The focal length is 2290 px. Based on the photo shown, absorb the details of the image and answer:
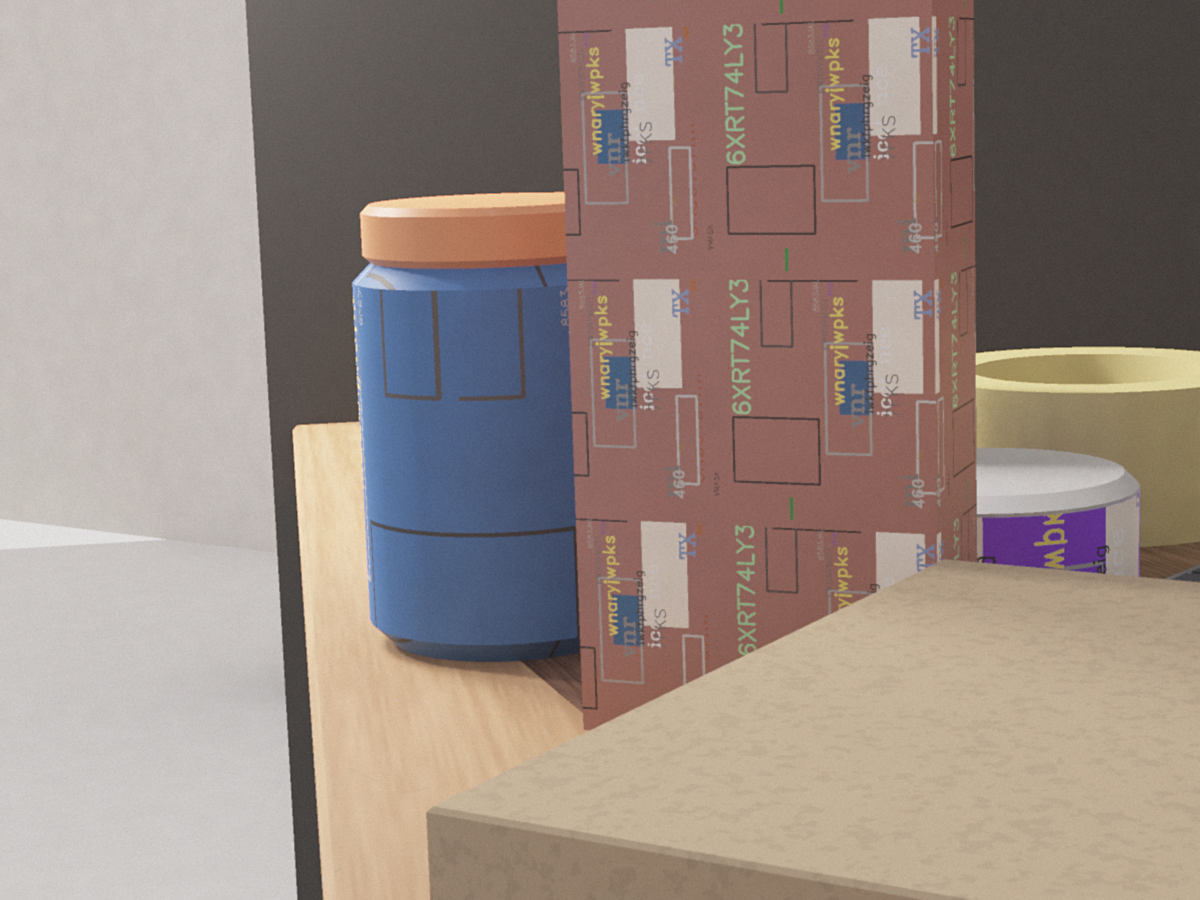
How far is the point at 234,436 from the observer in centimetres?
484.0

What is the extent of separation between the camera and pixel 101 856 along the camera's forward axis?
2.950 meters

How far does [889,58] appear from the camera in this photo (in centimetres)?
46.9

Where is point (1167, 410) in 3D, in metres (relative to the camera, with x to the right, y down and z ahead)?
(0.172, -0.012, 0.693)

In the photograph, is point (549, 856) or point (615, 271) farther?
point (615, 271)

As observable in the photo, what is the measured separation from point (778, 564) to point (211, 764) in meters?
2.933

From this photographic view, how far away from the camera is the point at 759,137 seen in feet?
1.584

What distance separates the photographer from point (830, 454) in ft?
1.602

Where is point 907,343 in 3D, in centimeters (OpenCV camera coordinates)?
(6.4, -2.2, 47.8)

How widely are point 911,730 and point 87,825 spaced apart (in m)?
2.856

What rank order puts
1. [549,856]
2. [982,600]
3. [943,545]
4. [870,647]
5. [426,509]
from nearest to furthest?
[549,856], [870,647], [982,600], [943,545], [426,509]

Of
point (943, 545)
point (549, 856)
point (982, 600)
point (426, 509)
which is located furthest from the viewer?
point (426, 509)

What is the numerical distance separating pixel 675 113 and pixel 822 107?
33 mm

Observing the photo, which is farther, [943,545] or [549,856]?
[943,545]

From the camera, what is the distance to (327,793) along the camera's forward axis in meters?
0.485

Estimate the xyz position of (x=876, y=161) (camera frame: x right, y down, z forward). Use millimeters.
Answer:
(57, -60, 474)

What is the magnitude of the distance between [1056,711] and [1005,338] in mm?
698

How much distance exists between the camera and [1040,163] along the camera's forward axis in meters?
1.035

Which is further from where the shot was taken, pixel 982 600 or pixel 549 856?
pixel 982 600

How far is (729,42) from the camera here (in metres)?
0.482

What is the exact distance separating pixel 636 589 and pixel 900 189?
0.107 meters

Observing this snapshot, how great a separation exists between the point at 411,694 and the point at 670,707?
19.7 cm

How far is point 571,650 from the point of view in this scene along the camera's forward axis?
0.591m
